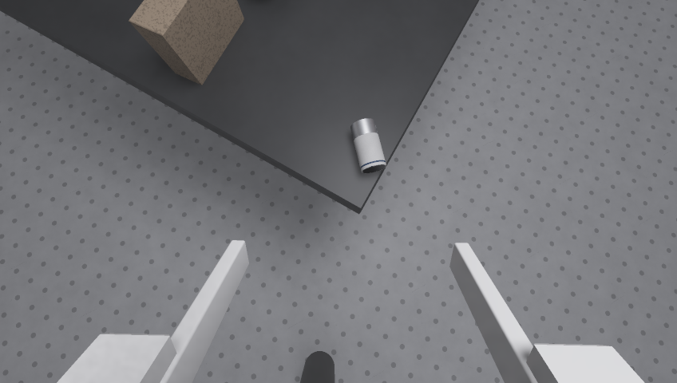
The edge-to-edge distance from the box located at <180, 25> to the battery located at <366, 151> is 17.2 cm.
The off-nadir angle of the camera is 12 deg.
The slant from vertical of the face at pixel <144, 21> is 89 deg.
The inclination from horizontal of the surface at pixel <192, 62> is 90 deg.
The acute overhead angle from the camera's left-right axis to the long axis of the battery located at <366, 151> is 78 deg.
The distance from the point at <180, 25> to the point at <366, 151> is 20.4 cm.
